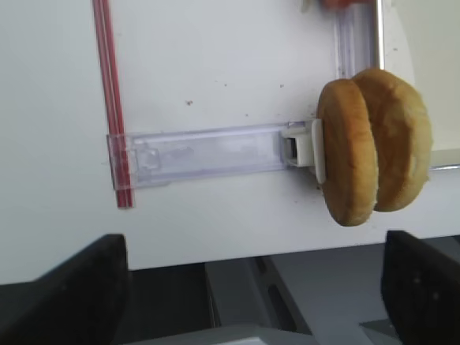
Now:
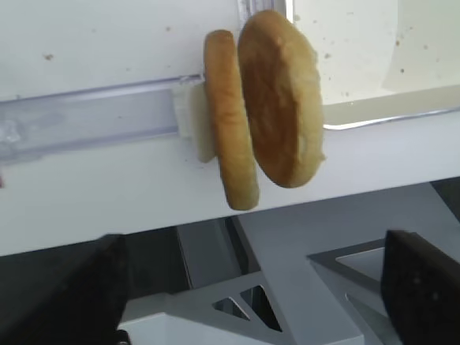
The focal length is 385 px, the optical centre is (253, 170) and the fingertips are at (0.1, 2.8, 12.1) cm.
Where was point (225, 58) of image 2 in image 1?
[354, 94]
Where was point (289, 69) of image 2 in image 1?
[403, 103]
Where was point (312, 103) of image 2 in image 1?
[423, 129]
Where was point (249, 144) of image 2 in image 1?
[375, 157]
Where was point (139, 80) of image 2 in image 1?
[255, 123]
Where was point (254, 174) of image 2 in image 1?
[375, 185]
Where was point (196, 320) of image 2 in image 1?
out of view
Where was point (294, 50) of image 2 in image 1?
[405, 91]
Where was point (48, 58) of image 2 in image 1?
[189, 103]
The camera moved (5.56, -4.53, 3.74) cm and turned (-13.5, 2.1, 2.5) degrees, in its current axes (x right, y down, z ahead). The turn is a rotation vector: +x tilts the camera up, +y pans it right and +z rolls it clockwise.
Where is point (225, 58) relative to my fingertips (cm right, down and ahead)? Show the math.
In image 1: (354, 94)
Lens distortion: small
Corrected for the turn = (354, 94) rotated by (13.5, -2.1, -2.5) degrees = (341, -10)
Parallax in x = 341 − 225 = 116 px
Pixels from centre = 341 − 253 = 88 px
Depth = (focal length × move right − pixels from centre × move ahead) / parallax = (385 × 5.56 − 88 × 3.74) / 116 = (2140.6 − 329.12) / 116 = 1811.48 / 116 = 15.6 cm
Right of the camera = (x − centre x) × depth / focal length = (225 − 253) × 15.6 / 385 = -1.1 cm
Down from the camera = (y − centre y) × depth / focal length = (58 − 170) × 15.6 / 385 = -4.5 cm
From the fingertips = (right, down, depth) − fingertips = (-1.1, -4.5, 15.6) − (0.1, 2.8, 12.1) = (-1.2, -7.3, 3.5) cm
If I closed now, would that point be between the fingertips? no
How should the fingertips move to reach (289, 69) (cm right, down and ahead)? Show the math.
In image 1: (403, 103)
Lens distortion: small
Corrected for the turn = (403, 103) rotated by (13.5, -2.1, -2.5) degrees = (392, -1)
Parallax in x = 392 − 289 = 103 px
Pixels from centre = 392 − 253 = 139 px
Depth = (focal length × move right − pixels from centre × move ahead) / parallax = (385 × 5.56 − 139 × 3.74) / 103 = (2140.6 − 519.86) / 103 = 1620.74 / 103 = 15.7 cm
Right of the camera = (x − centre x) × depth / focal length = (289 − 253) × 15.7 / 385 = 1.5 cm
Down from the camera = (y − centre y) × depth / focal length = (69 − 170) × 15.7 / 385 = -4.1 cm
From the fingertips = (right, down, depth) − fingertips = (1.5, -4.1, 15.7) − (0.1, 2.8, 12.1) = (1.4, -6.9, 3.6) cm
If I closed now, would that point be between the fingertips? no
